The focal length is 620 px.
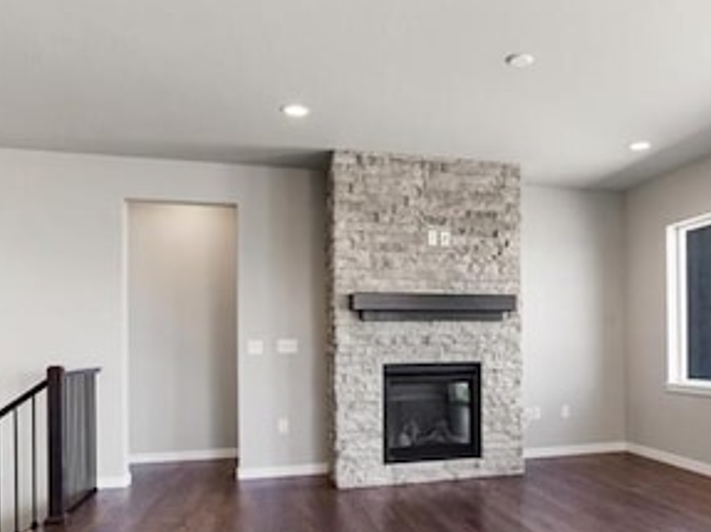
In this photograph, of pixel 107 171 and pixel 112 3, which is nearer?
pixel 112 3

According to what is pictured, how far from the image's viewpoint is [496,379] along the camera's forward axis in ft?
16.9

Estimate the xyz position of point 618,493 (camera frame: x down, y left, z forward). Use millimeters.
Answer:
(1704, -1967, 4156)

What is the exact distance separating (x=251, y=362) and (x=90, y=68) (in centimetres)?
263

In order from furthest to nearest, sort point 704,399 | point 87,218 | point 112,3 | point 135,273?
point 135,273
point 87,218
point 704,399
point 112,3

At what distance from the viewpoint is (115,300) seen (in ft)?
18.1

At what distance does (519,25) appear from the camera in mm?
3028

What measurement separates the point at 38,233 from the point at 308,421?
2628mm

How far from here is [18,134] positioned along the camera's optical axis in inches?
204

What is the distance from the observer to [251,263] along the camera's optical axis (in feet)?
18.5

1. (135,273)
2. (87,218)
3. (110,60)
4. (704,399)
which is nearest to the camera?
(110,60)

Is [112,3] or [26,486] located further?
[26,486]

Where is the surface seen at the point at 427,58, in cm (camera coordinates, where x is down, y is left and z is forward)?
(-109, -43, 345)

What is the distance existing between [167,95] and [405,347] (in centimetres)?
248

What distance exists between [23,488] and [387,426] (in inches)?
114

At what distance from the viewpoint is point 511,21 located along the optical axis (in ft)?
9.81

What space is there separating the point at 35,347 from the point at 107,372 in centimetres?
55

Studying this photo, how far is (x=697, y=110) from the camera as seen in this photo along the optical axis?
3.94 metres

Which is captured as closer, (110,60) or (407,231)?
(110,60)

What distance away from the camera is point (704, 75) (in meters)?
3.42

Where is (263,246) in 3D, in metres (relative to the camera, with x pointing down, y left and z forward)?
(-0.12, 0.73, 5.68)

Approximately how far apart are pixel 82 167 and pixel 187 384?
7.87 ft

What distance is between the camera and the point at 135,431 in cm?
666
